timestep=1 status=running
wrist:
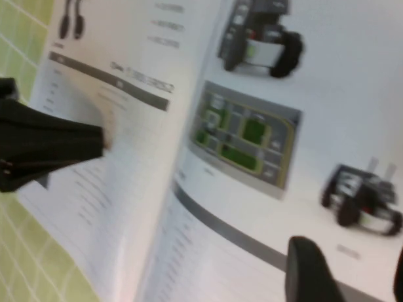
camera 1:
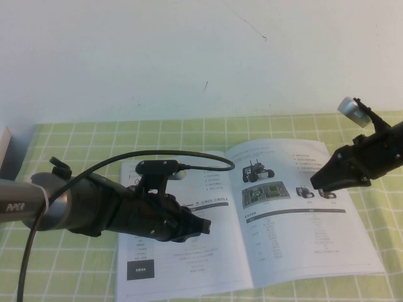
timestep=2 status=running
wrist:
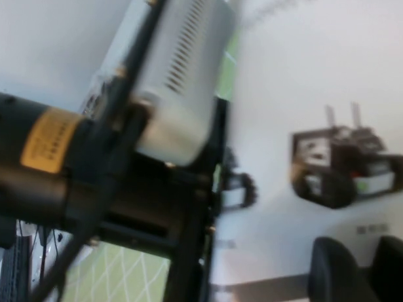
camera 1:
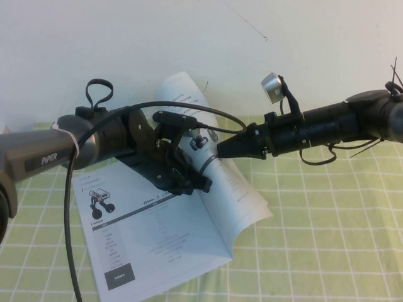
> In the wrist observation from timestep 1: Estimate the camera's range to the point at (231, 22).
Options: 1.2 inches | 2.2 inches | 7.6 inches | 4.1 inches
7.6 inches
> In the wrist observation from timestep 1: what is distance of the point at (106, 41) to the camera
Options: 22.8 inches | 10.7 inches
10.7 inches
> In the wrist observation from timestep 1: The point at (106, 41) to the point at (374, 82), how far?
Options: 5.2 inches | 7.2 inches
7.2 inches
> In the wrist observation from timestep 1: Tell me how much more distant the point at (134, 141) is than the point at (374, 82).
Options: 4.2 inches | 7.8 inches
4.2 inches
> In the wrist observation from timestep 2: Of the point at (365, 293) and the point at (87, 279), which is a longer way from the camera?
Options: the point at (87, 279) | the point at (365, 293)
the point at (87, 279)
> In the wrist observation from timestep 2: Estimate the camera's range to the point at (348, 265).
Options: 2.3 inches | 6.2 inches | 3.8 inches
3.8 inches
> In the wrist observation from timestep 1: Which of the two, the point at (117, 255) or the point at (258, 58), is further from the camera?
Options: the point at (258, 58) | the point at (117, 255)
the point at (117, 255)
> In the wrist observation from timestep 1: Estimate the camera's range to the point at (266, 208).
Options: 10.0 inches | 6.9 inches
6.9 inches
